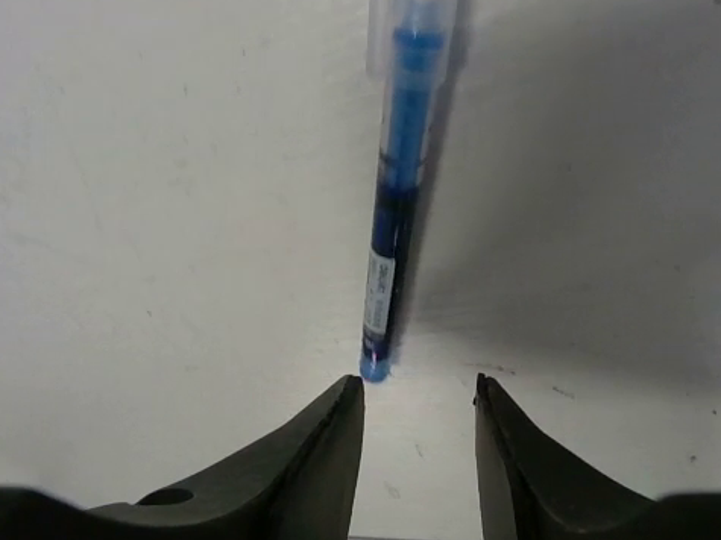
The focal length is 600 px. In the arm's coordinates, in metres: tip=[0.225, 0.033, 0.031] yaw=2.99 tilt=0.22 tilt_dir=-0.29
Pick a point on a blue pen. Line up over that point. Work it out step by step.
Blue pen: at (421, 29)
Where the gripper would land: (440, 318)
Error right in the picture ≈ -0.003 m
Error up in the picture ≈ 0.079 m
Picture right, in the arm's axes = (cos(yaw), sin(yaw)) = (cos(2.99), sin(2.99)) = (-0.989, 0.151)
Picture up, in the arm's axes = (-sin(yaw), cos(yaw)) = (-0.151, -0.989)
Move = error right × picture right + error up × picture up = -0.003 × (-0.989, 0.151) + 0.079 × (-0.151, -0.989) = (-0.009, -0.079) m
New position = tip + move = (0.225, 0.033) + (-0.009, -0.079) = (0.216, -0.046) m
Distance to move = √((-0.009)² + (-0.079)²) = 0.080 m
Lined up before moving (within 0.02 m)? 0.080 ≥ 0.02, so no
